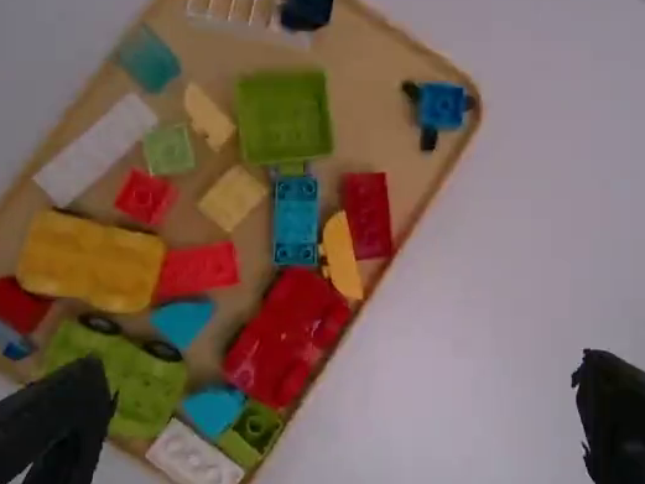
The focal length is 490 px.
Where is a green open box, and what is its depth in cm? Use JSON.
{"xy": [284, 118], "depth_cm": 35.0}
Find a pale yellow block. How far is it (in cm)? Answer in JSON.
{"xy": [233, 197], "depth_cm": 35.6}
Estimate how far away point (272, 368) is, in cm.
33.9
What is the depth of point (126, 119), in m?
0.362
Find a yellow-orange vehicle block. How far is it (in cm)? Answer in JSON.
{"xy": [88, 261], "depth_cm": 33.6}
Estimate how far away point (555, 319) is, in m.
0.391
